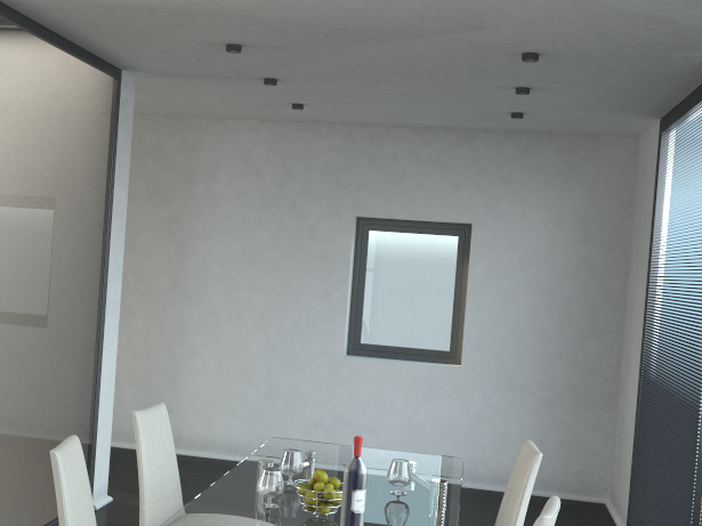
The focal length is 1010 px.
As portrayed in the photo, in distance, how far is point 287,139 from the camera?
7949mm

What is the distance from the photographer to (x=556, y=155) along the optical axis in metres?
7.69

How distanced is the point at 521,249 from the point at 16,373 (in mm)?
4093

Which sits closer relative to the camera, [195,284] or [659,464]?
[659,464]

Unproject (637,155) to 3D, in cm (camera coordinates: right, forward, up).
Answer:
(208, 761, 78)

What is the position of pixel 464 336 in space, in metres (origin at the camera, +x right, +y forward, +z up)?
(0.85, 7.76, -0.56)

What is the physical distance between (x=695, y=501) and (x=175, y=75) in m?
3.76

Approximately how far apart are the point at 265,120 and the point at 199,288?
1428mm

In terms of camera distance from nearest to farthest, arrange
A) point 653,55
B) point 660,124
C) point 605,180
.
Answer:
1. point 653,55
2. point 660,124
3. point 605,180

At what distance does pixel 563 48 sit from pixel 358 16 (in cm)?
104

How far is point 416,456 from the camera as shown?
15.8 ft

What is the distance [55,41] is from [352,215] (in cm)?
324

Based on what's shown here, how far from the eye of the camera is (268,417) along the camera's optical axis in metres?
7.94

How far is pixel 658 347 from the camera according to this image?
6164mm

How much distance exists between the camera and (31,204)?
498 centimetres

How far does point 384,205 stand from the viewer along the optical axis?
7.84 m

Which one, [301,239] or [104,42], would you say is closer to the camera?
[104,42]

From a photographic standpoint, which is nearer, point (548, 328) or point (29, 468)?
point (29, 468)

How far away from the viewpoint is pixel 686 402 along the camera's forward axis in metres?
5.19

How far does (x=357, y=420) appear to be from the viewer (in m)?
7.85

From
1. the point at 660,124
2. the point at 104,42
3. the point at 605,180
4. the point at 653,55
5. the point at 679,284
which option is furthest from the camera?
the point at 605,180

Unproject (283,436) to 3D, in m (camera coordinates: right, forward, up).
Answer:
(-0.53, 7.93, -1.37)

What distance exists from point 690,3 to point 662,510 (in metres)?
2.82
